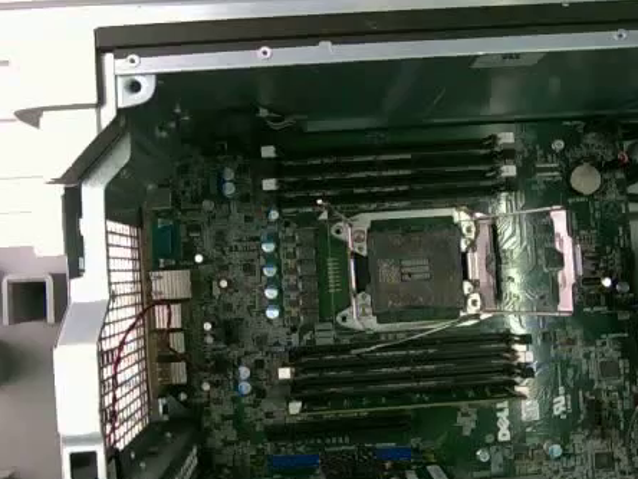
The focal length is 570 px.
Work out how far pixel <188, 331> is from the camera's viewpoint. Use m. Approximately 0.354 m
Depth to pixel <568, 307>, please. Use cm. Approximately 31.2 cm
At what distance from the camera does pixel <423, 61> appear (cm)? Approximately 22.3 cm
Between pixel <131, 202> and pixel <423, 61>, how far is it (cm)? Approximately 16.0 cm
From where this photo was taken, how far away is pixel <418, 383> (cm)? Approximately 35.8 cm
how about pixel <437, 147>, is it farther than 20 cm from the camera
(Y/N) Y
